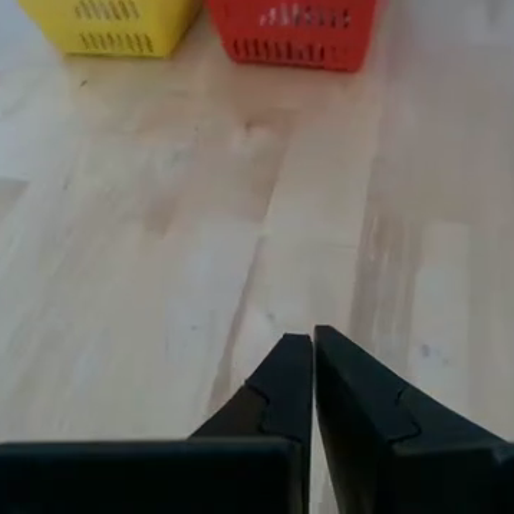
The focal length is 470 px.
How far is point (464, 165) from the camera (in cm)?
24.0
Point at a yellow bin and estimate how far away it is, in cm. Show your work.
Location: (127, 26)
Edges: (39, 27), (188, 27)
Apparent size = 188 − 39 = 149 px
Actual size ≈ 10.2 cm
Distance from the camera = focal length × actual size ÷ apparent size = 470 × 10.2 ÷ 149 = 32.2 cm
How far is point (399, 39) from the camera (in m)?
0.31
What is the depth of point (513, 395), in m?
0.17
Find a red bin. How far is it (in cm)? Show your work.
Location: (309, 32)
Edges: (220, 34), (371, 34)
Apparent size = 371 − 220 = 151 px
Actual size ≈ 9.1 cm
Distance from the camera = focal length × actual size ÷ apparent size = 470 × 9.1 ÷ 151 = 28.3 cm
